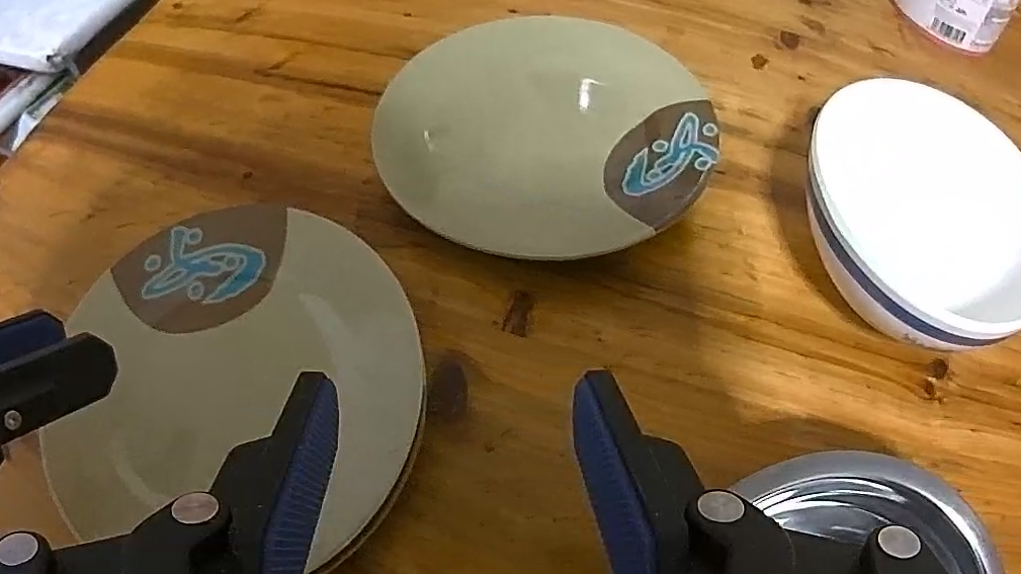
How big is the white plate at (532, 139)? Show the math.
True size ≈ 14.8 cm
Edges: (372, 138), (719, 138)
Size in the image = 719 - 372 = 347 px
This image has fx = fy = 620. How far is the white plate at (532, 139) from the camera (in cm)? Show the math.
Depth = focal length * true size / size in the image = 620 * 14.8 / 347 = 26.4 cm
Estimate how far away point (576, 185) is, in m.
0.249
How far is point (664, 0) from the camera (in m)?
0.339
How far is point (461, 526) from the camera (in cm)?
18.2
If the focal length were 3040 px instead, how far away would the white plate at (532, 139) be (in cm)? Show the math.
Depth = focal length * true size / size in the image = 3040 * 14.8 / 347 = 129.7 cm
